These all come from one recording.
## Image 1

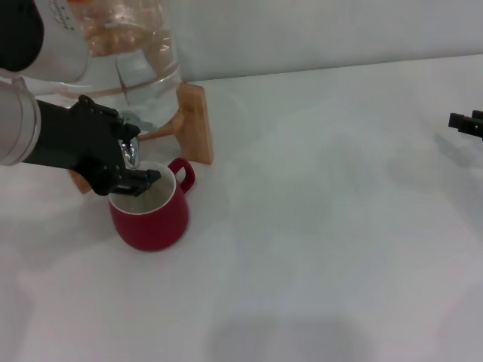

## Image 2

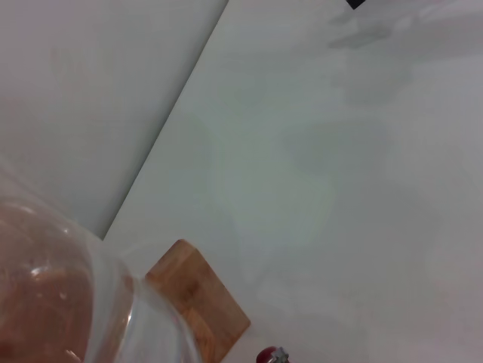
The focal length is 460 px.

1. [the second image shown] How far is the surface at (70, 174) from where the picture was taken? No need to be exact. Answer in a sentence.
The depth is 17 inches.
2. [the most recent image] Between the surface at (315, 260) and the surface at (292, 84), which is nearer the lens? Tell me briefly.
The surface at (315, 260), by the look of it.
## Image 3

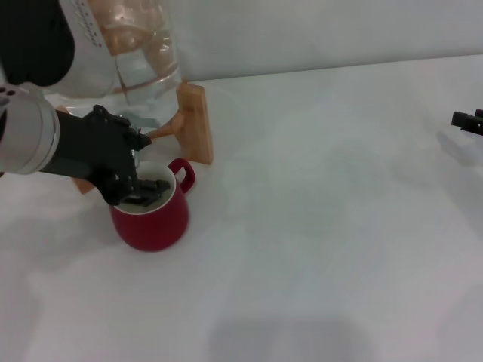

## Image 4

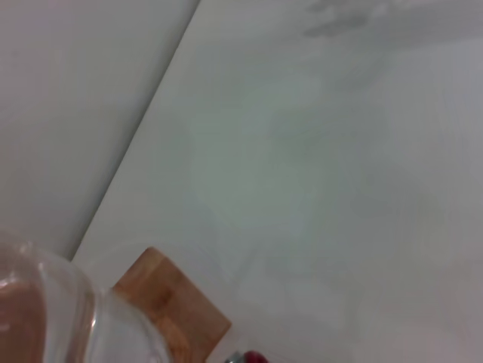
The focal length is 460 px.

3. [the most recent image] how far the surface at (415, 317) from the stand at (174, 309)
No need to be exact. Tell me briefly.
About 7 inches apart.
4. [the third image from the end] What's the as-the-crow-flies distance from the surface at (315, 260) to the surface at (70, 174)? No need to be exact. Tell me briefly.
Looks like 10 inches.
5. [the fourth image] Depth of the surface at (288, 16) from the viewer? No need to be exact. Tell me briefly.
Estimated at 22 inches.
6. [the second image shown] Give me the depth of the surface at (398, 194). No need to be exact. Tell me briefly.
16 inches.
